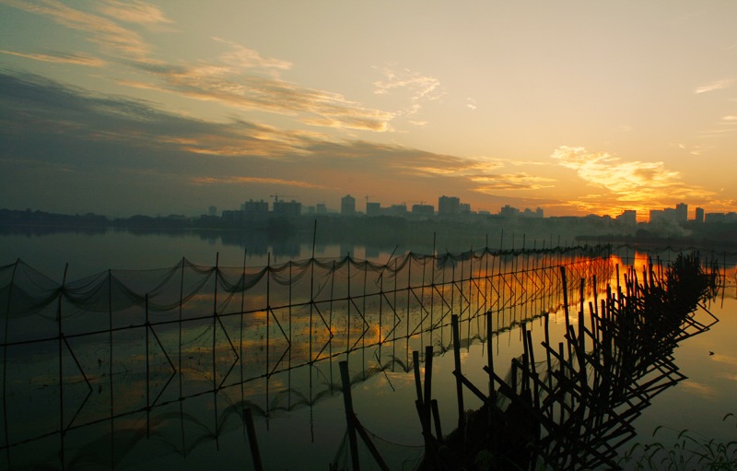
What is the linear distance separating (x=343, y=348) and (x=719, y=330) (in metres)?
14.2

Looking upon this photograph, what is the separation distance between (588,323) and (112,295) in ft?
56.4

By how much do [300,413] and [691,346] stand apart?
13093 millimetres

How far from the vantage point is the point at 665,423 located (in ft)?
32.2

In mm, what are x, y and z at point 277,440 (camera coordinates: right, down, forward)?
(-1598, 3601, 9094)

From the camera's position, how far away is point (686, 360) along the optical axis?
14.5m

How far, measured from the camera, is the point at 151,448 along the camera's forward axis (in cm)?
849

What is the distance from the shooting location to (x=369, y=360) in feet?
46.3

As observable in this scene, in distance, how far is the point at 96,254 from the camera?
152 feet

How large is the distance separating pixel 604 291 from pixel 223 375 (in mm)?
24224

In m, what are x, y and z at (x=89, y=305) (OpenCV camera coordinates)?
(-5.94, 1.49, 11.00)

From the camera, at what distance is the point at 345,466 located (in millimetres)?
5797

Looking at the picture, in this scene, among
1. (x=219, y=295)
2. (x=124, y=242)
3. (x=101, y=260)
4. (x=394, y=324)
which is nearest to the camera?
(x=394, y=324)

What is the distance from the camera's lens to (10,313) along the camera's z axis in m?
9.98

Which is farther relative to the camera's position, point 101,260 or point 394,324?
point 101,260

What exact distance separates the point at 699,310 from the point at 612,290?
5.45m

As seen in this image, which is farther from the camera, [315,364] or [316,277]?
[316,277]

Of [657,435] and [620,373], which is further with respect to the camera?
[620,373]

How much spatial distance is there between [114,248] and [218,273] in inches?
1987

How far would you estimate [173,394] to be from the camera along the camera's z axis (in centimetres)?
1093

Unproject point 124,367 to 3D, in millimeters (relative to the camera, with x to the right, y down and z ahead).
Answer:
(-6026, 3258, 12773)

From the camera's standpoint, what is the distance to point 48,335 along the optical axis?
15.7m

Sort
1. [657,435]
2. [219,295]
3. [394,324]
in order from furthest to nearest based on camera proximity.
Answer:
[219,295], [394,324], [657,435]
